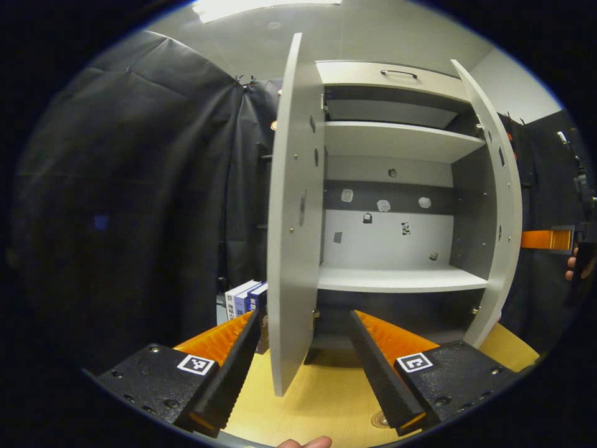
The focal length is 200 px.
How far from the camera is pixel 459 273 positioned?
18.12 inches

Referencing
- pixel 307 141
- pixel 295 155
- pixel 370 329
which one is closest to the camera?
pixel 370 329

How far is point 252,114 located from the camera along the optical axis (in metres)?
0.854

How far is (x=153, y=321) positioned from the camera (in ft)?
1.617

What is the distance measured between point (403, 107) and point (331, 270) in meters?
0.671

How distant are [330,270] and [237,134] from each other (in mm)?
787

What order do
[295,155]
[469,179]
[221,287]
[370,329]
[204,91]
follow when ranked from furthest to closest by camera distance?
1. [221,287]
2. [204,91]
3. [469,179]
4. [295,155]
5. [370,329]

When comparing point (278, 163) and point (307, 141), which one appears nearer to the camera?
point (278, 163)

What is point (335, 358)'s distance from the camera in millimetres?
498

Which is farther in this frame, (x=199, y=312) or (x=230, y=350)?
(x=199, y=312)

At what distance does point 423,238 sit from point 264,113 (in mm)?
955

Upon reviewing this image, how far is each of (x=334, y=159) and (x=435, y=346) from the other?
2.401ft

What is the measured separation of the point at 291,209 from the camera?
8.83 inches

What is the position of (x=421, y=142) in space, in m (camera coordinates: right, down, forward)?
(0.371, -0.283, 0.473)

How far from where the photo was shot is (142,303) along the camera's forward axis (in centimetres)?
45.6

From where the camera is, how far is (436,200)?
61.5 cm

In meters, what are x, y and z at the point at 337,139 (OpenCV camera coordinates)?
(0.118, -0.295, 0.554)

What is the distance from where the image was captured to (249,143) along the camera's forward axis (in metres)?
0.841

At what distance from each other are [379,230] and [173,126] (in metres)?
0.852

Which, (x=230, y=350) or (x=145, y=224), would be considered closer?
(x=230, y=350)

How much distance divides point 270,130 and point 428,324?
1.096 meters

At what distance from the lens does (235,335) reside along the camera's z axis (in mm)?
107

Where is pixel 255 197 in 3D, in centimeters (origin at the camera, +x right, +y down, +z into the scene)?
(-18.8, -13.1, 84.4)
